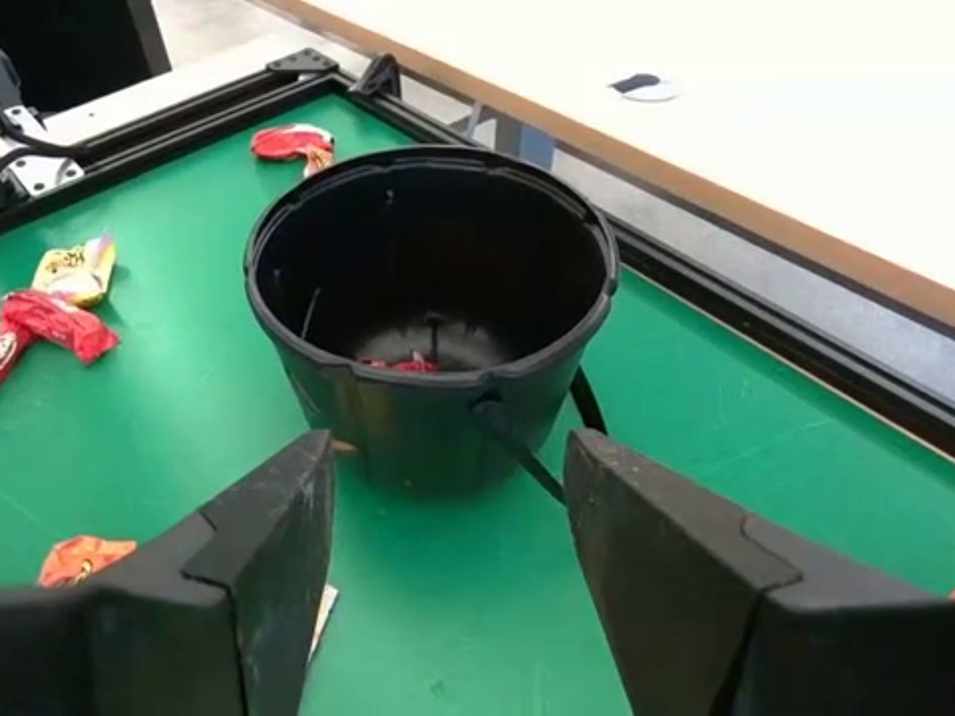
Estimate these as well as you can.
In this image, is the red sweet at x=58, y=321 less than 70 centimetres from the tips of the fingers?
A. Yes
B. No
A
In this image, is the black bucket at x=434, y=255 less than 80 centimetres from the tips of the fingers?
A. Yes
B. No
A
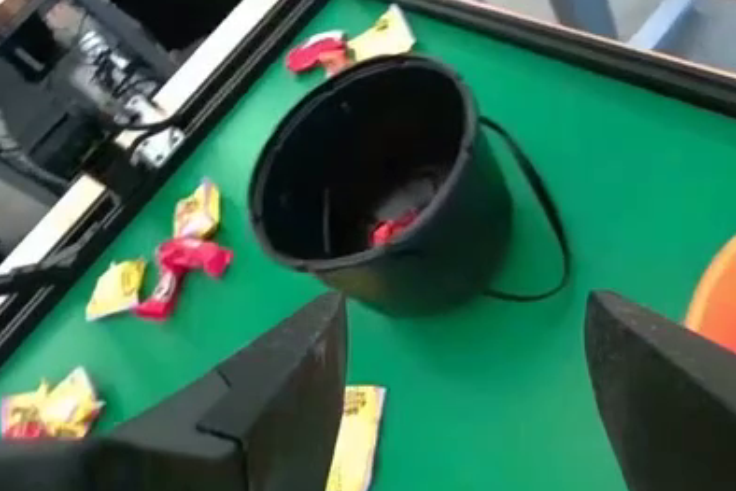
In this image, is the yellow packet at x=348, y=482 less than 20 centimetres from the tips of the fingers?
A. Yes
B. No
B
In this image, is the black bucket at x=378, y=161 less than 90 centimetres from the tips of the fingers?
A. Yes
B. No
A
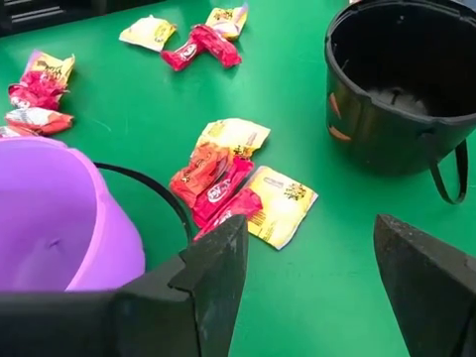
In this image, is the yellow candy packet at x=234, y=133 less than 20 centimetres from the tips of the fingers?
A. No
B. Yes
A
